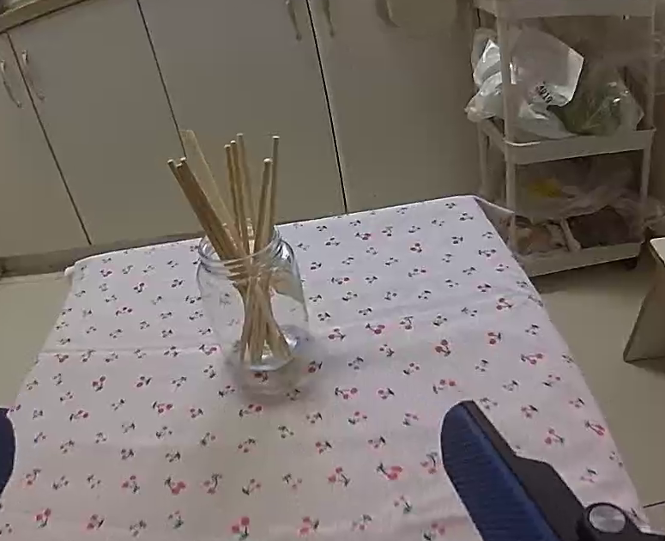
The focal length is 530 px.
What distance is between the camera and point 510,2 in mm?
789

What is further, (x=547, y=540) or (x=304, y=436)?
(x=304, y=436)

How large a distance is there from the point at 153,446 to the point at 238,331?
120 mm

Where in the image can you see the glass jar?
(252, 310)

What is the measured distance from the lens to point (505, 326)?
1.491ft

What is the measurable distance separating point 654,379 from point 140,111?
1.285m

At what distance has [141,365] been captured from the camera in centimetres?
47.8

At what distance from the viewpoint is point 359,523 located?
32.3 cm

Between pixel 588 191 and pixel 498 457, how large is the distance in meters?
1.110

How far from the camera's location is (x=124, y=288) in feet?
1.926

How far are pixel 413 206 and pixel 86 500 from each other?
1.578 ft

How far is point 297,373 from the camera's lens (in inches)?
17.81

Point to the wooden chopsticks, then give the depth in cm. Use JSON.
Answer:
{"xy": [235, 214], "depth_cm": 43.5}

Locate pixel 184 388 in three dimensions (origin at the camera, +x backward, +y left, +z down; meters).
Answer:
(-0.450, 0.130, 0.106)

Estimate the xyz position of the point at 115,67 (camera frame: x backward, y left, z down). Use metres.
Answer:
(-1.120, 0.503, -0.491)

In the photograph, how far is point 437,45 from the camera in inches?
41.97

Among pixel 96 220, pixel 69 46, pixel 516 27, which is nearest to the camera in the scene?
pixel 516 27

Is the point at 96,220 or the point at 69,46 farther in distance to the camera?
the point at 96,220

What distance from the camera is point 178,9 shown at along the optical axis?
1.044m
